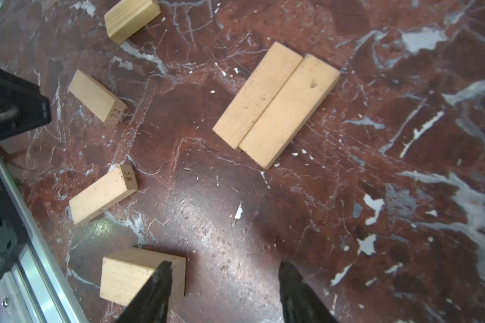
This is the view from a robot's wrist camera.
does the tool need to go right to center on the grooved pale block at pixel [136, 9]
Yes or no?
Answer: No
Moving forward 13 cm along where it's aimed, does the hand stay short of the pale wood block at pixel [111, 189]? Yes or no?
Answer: No
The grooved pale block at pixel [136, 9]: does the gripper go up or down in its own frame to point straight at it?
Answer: Up
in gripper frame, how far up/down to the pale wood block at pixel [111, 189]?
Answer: Down 2 cm
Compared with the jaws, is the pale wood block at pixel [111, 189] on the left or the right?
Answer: Left
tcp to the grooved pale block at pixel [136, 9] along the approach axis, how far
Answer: 18 cm
